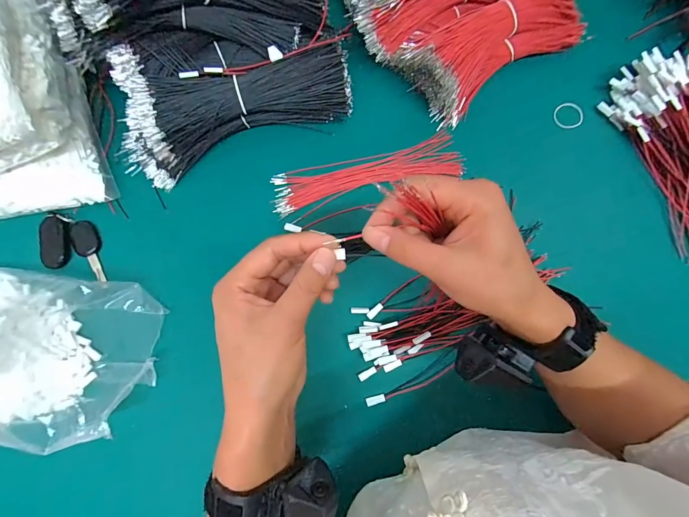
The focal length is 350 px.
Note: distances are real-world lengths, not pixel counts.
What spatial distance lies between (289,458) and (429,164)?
0.33 metres

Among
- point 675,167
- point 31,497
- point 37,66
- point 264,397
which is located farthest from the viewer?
point 31,497

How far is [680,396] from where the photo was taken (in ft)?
0.89

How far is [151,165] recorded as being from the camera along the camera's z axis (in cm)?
39.1

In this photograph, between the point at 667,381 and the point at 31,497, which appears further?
the point at 31,497

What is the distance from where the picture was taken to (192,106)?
362 mm

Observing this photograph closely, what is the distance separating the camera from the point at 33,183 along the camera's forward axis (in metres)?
0.37

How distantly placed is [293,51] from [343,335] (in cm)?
31.4

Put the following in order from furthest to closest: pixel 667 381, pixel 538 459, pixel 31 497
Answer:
pixel 31 497, pixel 667 381, pixel 538 459

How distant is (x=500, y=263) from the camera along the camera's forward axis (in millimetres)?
203

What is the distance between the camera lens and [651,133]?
0.40m

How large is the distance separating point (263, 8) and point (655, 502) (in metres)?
0.49

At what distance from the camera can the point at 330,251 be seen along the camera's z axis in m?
0.22

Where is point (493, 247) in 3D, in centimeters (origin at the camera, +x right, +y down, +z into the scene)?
(8.7, -0.7, 20.4)

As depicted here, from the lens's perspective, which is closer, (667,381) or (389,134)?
(667,381)

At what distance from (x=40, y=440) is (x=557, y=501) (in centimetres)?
38.6

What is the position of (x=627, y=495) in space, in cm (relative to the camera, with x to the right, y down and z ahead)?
(15.3, 12.8, 18.8)

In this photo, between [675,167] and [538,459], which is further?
[675,167]

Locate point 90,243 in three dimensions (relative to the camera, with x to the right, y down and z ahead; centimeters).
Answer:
(-28.8, -1.7, 39.6)

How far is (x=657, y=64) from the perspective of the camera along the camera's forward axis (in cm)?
39.2

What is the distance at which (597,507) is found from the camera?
0.19 meters

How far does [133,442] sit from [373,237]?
38.90 inches

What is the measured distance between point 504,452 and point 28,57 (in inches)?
21.44
